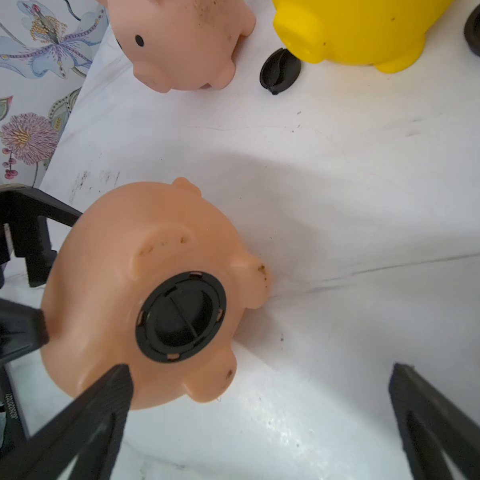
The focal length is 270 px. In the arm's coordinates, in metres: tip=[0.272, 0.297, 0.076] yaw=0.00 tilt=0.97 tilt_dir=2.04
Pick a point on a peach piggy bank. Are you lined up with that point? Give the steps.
Peach piggy bank: at (156, 279)
Where the gripper would land, going straight down: (324, 369)
Error right in the image ≈ -0.035 m
Error up in the image ≈ 0.035 m
Image right, in the arm's axes = (cos(yaw), sin(yaw)) = (cos(0.00), sin(0.00)) = (1.000, 0.000)
Image up, in the arm's axes = (-sin(yaw), cos(yaw)) = (0.000, 1.000)
Move = error right × image right + error up × image up = -0.035 × (1.000, 0.000) + 0.035 × (0.000, 1.000) = (-0.035, 0.035) m
Goal = tip + move = (0.272, 0.297) + (-0.035, 0.035) = (0.237, 0.332) m
Length of the move = √((-0.035)² + 0.035²) = 0.049 m
Lined up (within 0.02 m)? 0.049 ≥ 0.02, so no
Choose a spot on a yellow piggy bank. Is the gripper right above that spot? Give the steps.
Yellow piggy bank: at (364, 32)
Where the gripper would land, going straight down: (324, 369)
Error right in the image ≈ 0.050 m
Error up in the image ≈ 0.140 m
Image right, in the arm's axes = (cos(yaw), sin(yaw)) = (cos(0.00), sin(0.00)) = (1.000, 0.000)
Image up, in the arm's axes = (-sin(yaw), cos(yaw)) = (0.000, 1.000)
Move = error right × image right + error up × image up = 0.050 × (1.000, 0.000) + 0.140 × (0.000, 1.000) = (0.050, 0.140) m
Goal = tip + move = (0.272, 0.297) + (0.050, 0.140) = (0.322, 0.437) m
Length of the move = √(0.050² + 0.140²) = 0.149 m
Lined up (within 0.02 m)? 0.149 ≥ 0.02, so no
